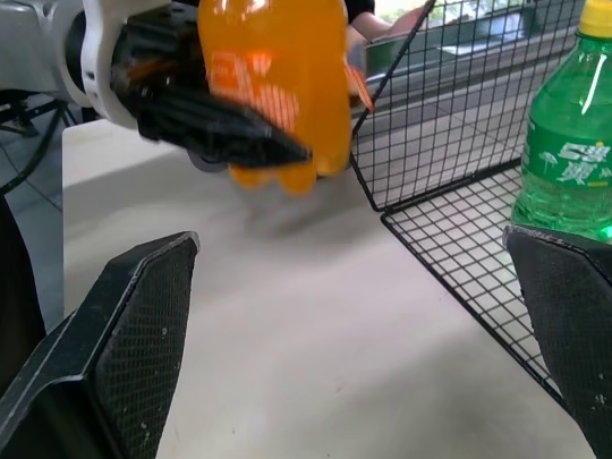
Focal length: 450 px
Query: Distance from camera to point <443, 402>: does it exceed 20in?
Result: Nope.
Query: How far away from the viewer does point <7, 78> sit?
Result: 24cm.
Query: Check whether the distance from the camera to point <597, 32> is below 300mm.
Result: Yep.
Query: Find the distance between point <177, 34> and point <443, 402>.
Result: 21cm.
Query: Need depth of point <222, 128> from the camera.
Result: 18cm.
